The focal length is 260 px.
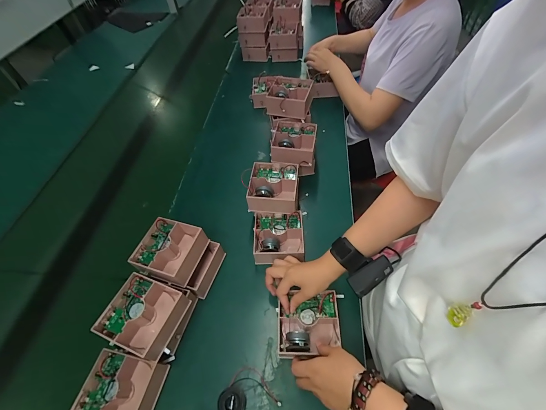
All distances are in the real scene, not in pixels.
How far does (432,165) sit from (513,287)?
0.567 ft

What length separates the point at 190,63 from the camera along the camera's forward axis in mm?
1025

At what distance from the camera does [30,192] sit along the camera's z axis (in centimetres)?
117.4

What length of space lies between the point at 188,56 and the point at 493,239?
1190mm

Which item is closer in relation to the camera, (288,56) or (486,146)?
(486,146)

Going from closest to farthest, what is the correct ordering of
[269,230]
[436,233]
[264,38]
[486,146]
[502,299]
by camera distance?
[502,299] → [486,146] → [436,233] → [269,230] → [264,38]

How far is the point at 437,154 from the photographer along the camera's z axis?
30.4cm

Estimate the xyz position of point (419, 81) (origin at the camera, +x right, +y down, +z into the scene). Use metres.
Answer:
(0.356, -0.301, 0.634)

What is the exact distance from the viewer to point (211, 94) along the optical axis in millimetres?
1075

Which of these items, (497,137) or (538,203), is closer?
(538,203)

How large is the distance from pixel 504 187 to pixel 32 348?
0.775 m

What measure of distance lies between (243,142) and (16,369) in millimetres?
708

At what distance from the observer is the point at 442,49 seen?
600 mm

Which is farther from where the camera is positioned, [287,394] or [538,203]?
[287,394]

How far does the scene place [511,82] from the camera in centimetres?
19.7

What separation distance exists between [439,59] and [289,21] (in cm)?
56.4

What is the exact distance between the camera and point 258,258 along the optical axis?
1.707ft

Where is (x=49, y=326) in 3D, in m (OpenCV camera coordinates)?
(-0.457, 0.248, 0.533)

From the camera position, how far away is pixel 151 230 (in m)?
0.499

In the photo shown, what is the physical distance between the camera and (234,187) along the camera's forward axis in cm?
70.0

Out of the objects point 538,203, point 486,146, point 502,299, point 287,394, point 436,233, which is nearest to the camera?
point 538,203

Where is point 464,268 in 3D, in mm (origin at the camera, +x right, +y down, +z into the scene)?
(158, 52, 214)

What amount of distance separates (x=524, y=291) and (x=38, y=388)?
2.408 feet
